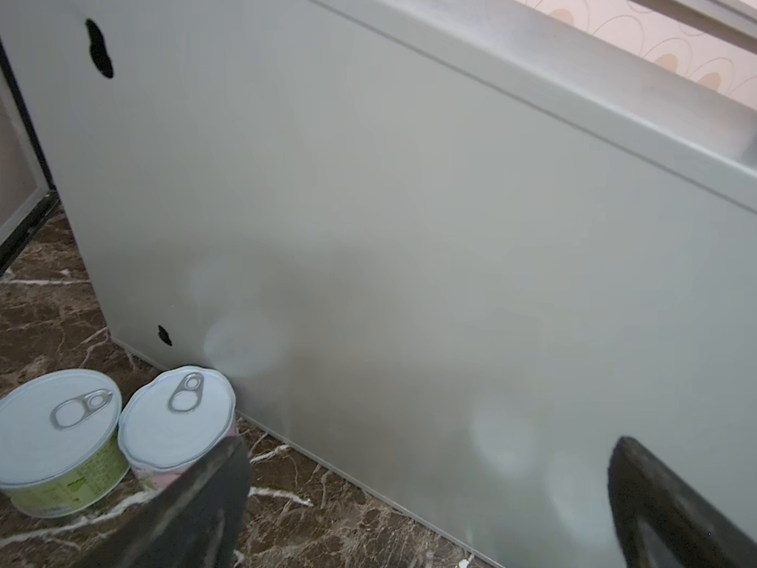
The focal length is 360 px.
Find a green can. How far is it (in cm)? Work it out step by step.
Pixel: (42, 452)
Endpoints: (22, 385), (83, 508)
Size in pixels = sqrt((83 - 22)**2 + (508 - 385)**2) = 137 px
Real size ~ 9.3 cm
Distance from the camera = focal length * real size / size in pixels = 360 * 9.3 / 137 = 24.4 cm
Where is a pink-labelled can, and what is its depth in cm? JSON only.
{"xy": [178, 414], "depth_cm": 27.7}
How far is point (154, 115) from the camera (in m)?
0.18
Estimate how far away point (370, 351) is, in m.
0.22
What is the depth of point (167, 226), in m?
0.23
